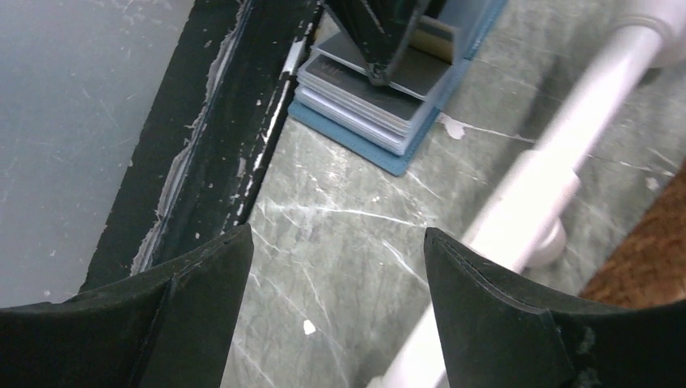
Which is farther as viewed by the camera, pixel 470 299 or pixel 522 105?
pixel 522 105

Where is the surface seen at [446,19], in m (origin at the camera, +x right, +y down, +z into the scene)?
(0.071, -0.125, 0.253)

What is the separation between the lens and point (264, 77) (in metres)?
0.292

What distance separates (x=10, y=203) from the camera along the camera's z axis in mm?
324

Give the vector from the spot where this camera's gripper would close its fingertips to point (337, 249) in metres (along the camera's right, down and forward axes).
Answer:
(-0.003, 0.023, 0.106)

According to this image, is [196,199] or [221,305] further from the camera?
[196,199]

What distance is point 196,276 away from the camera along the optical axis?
9.7cm

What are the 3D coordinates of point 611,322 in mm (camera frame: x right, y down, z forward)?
(32, 16, 42)

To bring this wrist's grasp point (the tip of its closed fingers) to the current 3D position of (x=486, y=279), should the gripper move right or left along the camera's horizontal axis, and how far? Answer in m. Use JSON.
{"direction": "right", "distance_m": 0.040}

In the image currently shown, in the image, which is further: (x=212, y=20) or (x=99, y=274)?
(x=212, y=20)

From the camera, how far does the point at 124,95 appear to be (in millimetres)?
316

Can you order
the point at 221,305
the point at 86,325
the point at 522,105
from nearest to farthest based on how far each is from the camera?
the point at 86,325
the point at 221,305
the point at 522,105

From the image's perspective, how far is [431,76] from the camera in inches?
9.41

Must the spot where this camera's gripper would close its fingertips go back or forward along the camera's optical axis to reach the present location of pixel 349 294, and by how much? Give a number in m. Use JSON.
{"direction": "forward", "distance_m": 0.098}

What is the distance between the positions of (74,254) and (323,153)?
0.232 m

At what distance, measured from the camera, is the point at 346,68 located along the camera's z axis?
255mm

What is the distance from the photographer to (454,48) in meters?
0.239

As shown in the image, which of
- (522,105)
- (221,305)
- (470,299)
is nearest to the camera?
(470,299)

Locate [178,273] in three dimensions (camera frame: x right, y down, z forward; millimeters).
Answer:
(-45, 22, 93)

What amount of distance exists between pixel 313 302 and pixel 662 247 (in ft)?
0.671

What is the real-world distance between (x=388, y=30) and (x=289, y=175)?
0.422ft

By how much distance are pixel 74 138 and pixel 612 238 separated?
439 mm

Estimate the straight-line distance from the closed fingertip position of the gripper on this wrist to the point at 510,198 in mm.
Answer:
95

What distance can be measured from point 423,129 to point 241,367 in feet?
0.715

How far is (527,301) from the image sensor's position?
2.82 inches

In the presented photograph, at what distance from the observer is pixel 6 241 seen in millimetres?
317

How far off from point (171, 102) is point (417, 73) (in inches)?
8.26
